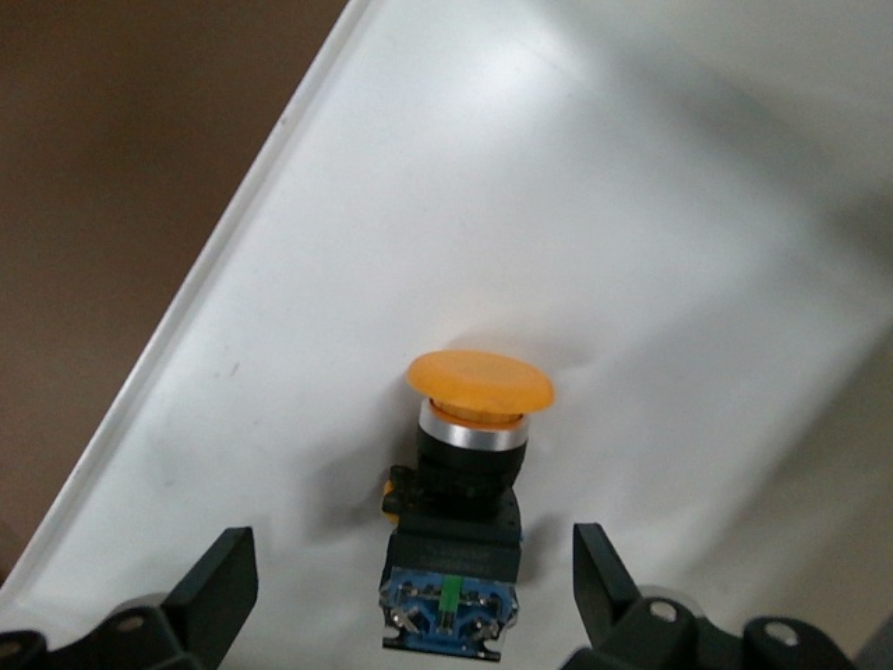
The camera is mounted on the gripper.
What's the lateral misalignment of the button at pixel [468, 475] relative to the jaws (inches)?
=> Right by 0.6 in.
